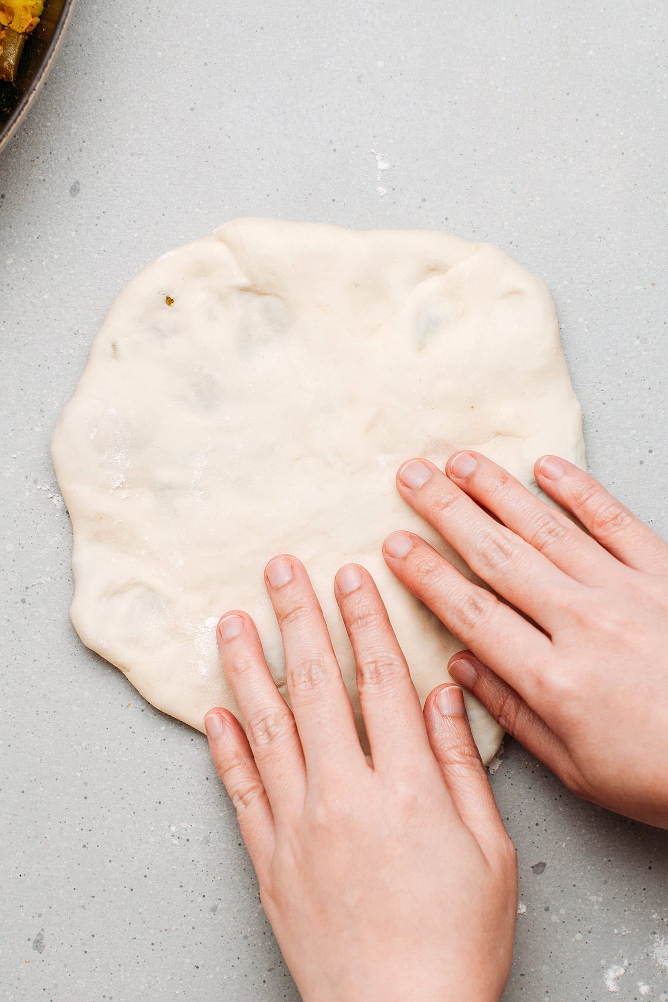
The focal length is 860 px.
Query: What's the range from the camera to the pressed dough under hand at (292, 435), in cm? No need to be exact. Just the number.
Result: 32
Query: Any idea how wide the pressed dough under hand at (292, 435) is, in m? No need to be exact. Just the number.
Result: 0.21
